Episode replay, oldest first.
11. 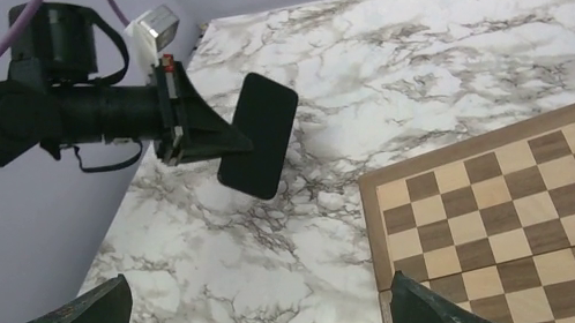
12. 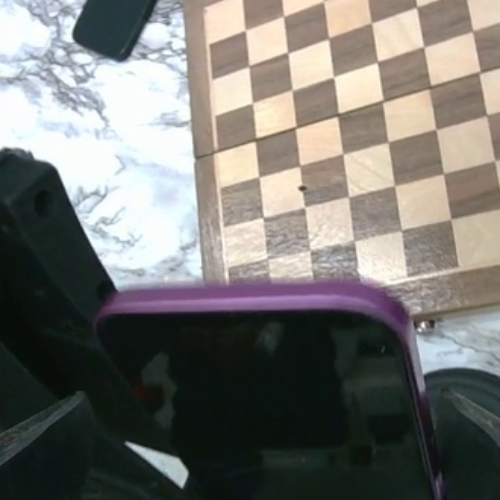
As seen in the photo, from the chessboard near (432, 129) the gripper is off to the left.
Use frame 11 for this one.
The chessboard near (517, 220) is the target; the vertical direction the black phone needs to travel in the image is down.
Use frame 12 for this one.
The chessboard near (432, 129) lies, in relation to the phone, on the right side of it in the image.
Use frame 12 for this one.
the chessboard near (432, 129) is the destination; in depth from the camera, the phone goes farther
